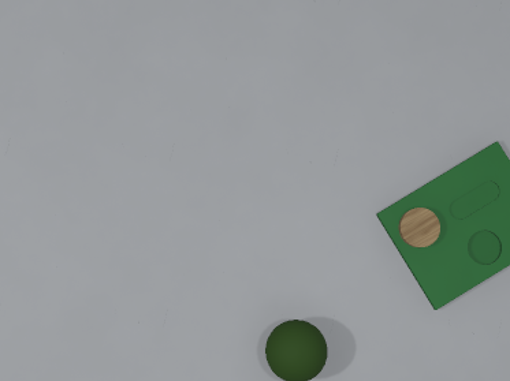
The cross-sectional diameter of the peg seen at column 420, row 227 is 0.04m.
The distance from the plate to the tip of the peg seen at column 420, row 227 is 0.01m.
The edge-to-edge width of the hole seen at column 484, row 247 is 0.03m.
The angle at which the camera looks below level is 86°.
